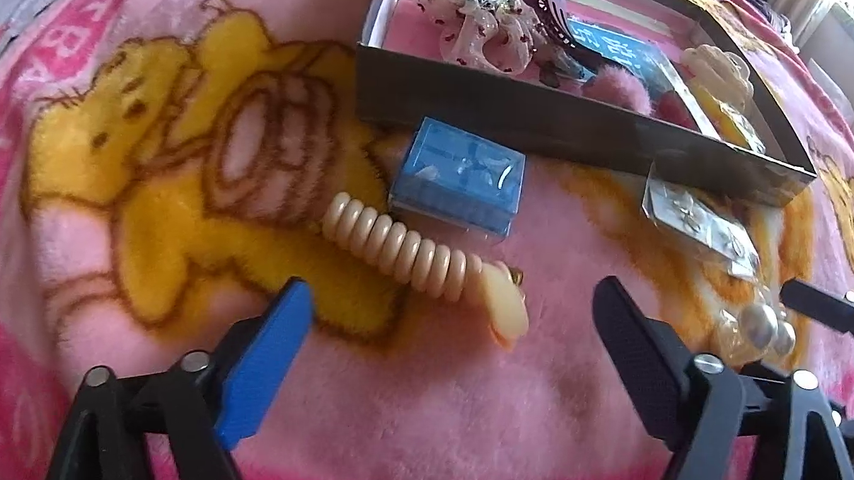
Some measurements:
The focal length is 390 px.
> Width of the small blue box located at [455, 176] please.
4.2 centimeters.
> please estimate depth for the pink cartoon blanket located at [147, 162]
12.3 centimeters.
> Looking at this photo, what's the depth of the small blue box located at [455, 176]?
13.0 centimeters.
